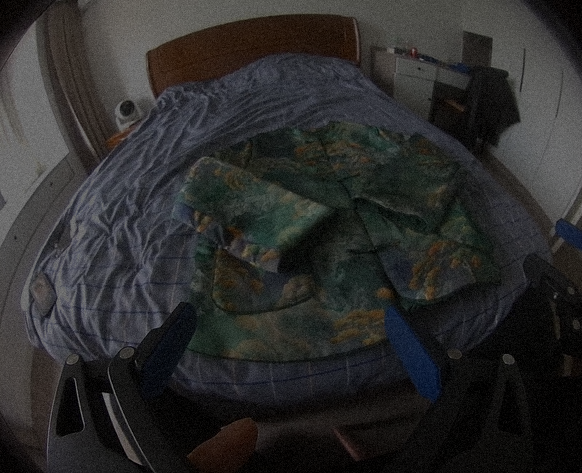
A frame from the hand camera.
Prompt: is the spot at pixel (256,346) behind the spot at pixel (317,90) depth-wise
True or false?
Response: False.

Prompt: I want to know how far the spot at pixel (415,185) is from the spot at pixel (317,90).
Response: That's roughly 98.2 centimeters.

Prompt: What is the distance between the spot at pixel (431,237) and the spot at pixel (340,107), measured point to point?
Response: Estimated: 74.4 centimeters.

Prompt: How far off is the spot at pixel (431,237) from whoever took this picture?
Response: Its depth is about 27.5 centimeters.

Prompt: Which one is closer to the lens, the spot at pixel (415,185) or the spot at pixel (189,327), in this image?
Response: the spot at pixel (189,327)

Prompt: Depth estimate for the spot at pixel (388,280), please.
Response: About 26.9 centimeters from the camera.

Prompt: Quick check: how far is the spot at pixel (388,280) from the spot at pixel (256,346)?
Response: It's about 18.3 centimeters.

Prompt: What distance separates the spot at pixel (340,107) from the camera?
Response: I'd estimate 78.8 centimeters.

